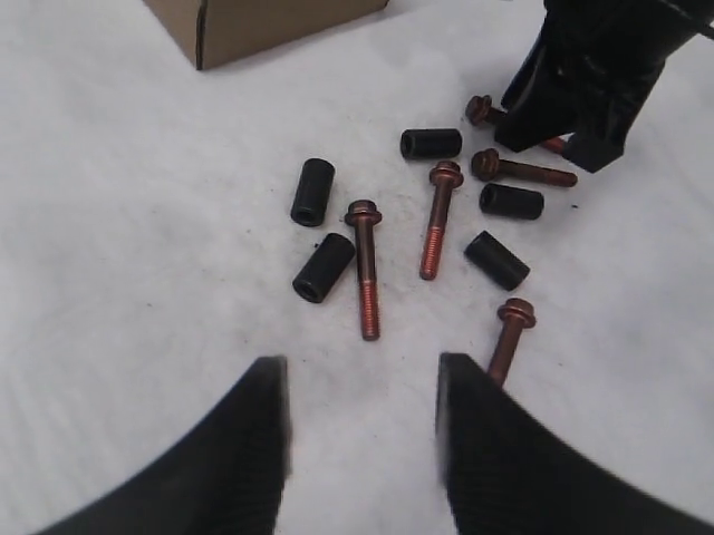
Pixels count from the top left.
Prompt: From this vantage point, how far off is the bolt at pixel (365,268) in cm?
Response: 27.7 centimetres

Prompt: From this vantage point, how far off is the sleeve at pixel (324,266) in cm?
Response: 26.5 centimetres

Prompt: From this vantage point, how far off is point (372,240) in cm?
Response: 28.5 centimetres

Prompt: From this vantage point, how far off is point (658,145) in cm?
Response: 39.8 centimetres

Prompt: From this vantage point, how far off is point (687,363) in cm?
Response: 31.7 centimetres

